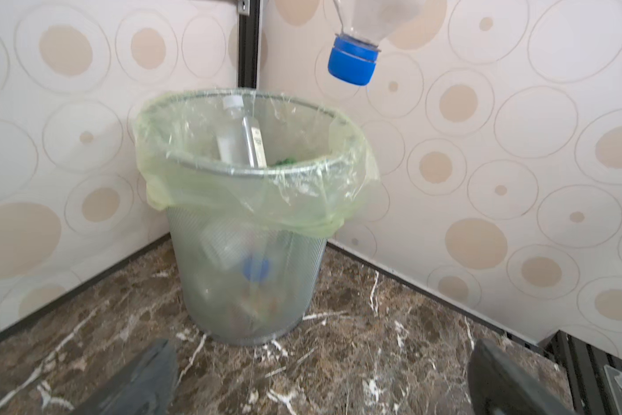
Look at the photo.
From the camera's view, if a tape measure were pulled out from the gripper to reach the white bottle near (238, 131), which way would it extend, left or right?

Left

To bring the white bottle near (238, 131) within the gripper's grasp, should the gripper travel toward the camera image's right side?

No

